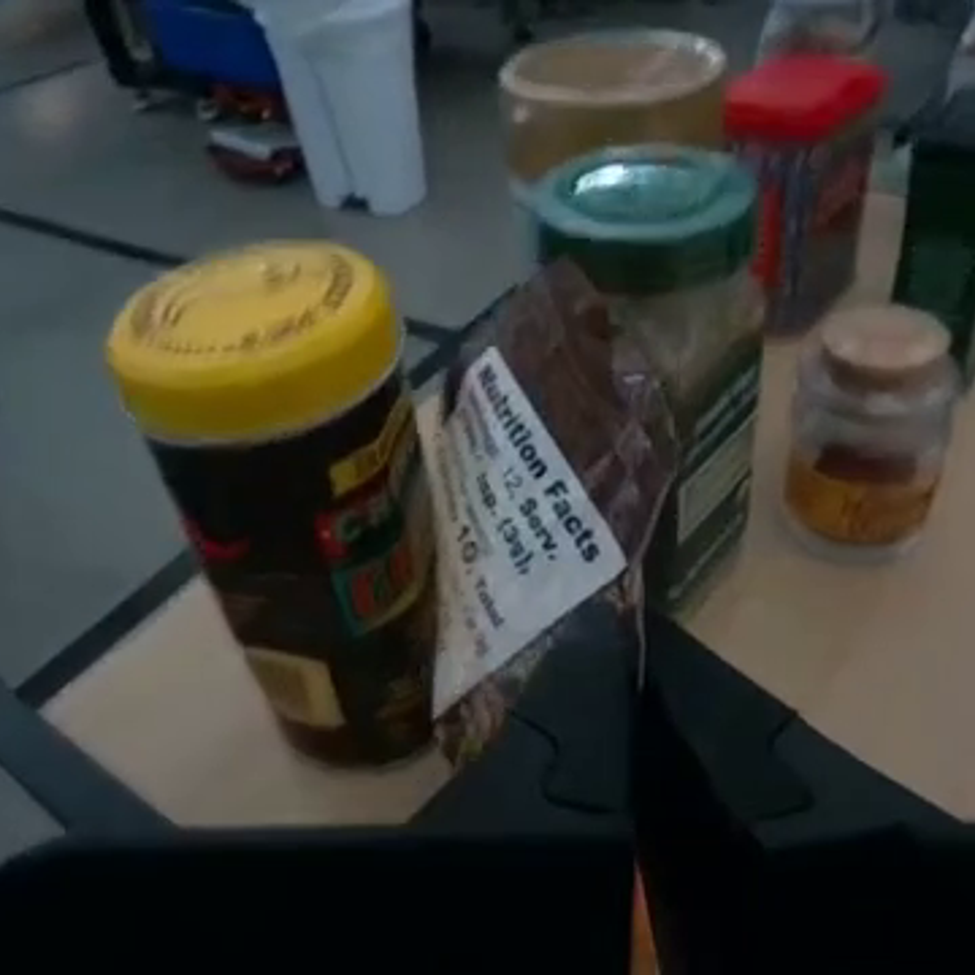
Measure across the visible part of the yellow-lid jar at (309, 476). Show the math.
Physical size: about 11.3 cm
Opposite edges: (219, 252), (419, 750)
Size in the image = sqrt((419 - 219)^2 + (750 - 252)^2) = 537 px
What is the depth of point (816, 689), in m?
0.21
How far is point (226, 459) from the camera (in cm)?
14.1
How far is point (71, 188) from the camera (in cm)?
304.9
